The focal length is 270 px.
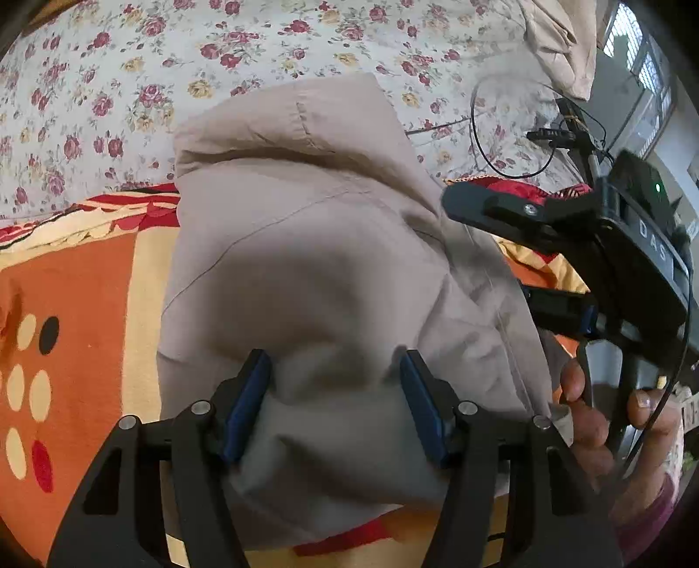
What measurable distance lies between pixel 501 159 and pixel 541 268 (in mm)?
222

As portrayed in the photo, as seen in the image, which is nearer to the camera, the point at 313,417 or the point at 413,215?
the point at 313,417

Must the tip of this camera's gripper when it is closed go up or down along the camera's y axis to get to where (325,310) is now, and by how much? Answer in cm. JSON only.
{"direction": "up", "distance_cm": 2.5}

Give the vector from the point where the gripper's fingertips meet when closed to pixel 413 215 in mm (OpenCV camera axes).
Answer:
(45, -76, 18)

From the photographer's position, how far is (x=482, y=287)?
130 millimetres

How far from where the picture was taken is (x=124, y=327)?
13.6cm

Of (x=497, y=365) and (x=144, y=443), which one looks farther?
(x=497, y=365)

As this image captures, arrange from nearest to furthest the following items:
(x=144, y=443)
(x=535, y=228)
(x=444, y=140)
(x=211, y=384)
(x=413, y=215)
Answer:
(x=144, y=443) → (x=535, y=228) → (x=211, y=384) → (x=413, y=215) → (x=444, y=140)

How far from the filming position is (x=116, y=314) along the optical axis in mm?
139

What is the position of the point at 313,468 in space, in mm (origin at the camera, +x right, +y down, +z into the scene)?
(-9, 68, 85)

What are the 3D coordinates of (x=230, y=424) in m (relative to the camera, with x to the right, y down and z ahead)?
(-0.031, 0.040, 0.067)

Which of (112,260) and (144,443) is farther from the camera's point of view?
(112,260)

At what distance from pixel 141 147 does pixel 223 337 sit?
0.24 m

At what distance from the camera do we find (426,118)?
29.5 cm

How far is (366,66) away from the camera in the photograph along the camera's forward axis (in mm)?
250

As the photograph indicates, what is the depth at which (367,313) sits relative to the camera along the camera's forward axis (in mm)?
116

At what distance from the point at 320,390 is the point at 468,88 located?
1.506ft

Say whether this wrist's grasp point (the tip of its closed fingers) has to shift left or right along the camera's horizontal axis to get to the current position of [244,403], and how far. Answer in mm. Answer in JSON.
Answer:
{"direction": "left", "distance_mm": 30}

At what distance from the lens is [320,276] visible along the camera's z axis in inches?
4.69

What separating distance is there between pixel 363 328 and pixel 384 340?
0.01 metres

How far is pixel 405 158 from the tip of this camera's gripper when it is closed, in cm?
12.1

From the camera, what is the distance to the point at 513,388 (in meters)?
0.10

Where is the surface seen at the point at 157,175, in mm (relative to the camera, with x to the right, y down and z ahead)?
(-192, -119, 224)

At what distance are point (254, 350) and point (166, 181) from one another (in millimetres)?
240

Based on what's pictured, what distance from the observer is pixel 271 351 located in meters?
0.11

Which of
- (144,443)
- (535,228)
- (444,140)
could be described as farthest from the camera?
(444,140)

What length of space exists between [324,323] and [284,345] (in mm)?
20
